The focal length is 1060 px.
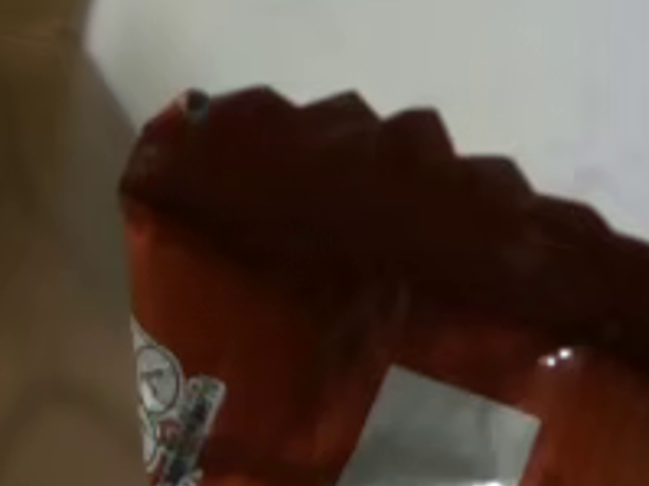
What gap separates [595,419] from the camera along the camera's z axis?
0.223ft

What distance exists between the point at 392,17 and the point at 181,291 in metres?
0.34

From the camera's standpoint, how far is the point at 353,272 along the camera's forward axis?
0.238ft

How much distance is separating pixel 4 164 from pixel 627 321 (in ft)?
1.84

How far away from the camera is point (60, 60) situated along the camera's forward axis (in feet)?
2.61

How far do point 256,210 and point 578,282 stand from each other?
0.02 m

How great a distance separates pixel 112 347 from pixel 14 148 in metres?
0.22

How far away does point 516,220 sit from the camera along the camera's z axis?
7.2 centimetres

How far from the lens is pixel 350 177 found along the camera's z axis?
0.239ft

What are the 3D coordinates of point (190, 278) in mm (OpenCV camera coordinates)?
(-9, 3, 74)

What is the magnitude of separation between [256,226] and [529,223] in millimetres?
19

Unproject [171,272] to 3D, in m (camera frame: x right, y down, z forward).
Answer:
(-0.011, 0.002, 0.074)

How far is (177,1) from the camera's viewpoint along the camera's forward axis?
66.5cm

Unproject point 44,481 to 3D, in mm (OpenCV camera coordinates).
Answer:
(-93, 80, 351)

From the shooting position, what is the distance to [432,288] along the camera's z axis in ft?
0.23

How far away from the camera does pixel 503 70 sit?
1.076 ft

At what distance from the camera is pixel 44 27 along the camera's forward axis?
86.8 cm
